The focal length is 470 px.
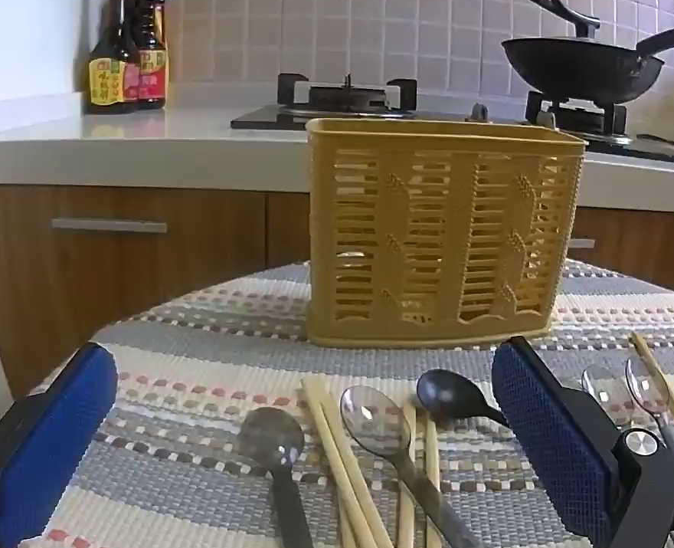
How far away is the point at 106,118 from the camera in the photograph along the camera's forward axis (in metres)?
0.646

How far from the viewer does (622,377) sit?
0.278 metres

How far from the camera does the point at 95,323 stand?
0.524 metres

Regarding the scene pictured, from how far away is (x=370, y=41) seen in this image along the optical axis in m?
0.926

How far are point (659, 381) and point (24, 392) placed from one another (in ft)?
2.496

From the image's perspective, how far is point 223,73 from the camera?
94.2 centimetres

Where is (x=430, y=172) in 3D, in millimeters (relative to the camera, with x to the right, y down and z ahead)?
(56, -59, 271)

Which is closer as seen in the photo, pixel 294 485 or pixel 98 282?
pixel 294 485

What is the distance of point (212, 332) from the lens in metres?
0.333

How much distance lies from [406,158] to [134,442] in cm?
22.2

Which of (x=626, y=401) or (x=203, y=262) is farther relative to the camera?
(x=203, y=262)

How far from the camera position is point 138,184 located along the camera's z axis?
0.439 m

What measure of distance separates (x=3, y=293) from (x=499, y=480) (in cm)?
59.7

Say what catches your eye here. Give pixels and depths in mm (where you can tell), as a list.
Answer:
- dark-handled spoon (287, 513): 194 mm
- clear spoon (406, 467)

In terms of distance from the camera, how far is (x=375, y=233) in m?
0.288

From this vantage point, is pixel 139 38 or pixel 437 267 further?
pixel 139 38

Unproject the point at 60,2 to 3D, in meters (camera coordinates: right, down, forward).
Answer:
(-0.463, -0.444, 0.592)

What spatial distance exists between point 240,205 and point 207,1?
69.3 centimetres
